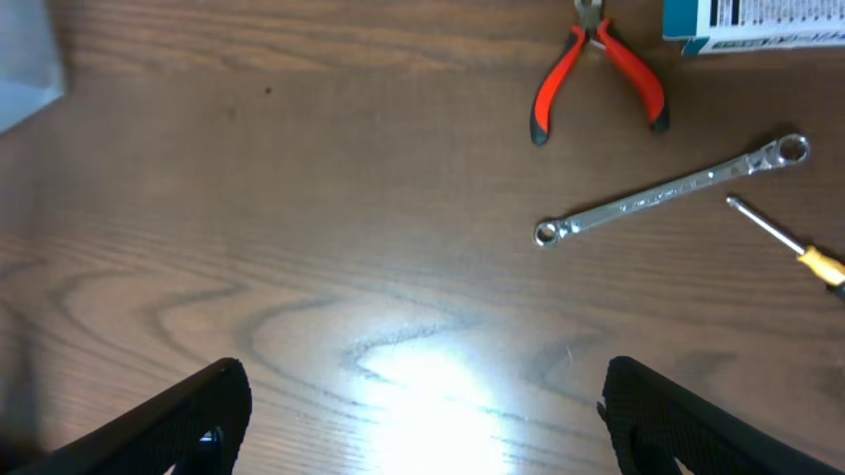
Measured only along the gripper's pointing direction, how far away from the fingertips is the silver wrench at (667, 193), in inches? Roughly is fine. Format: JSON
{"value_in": 8}

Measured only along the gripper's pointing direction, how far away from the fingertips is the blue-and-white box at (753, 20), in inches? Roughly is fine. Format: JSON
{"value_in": 8}

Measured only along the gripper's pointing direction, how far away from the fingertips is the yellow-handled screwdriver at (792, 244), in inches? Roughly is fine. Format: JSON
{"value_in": 6}

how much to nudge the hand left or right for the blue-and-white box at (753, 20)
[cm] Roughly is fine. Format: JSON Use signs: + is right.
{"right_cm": 19}

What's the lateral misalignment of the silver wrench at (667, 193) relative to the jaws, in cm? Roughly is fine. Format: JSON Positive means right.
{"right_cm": 16}

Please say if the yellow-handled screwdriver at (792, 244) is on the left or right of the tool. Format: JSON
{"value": "right"}

